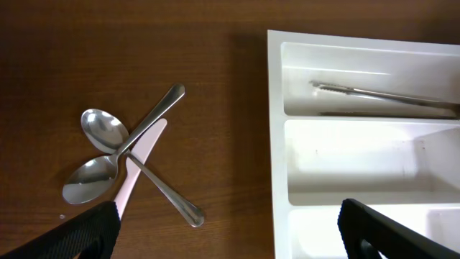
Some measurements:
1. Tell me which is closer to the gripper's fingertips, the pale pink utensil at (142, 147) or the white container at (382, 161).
pale pink utensil
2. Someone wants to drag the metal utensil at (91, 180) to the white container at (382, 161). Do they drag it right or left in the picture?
right
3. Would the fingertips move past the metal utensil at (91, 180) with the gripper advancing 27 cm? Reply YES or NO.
YES.
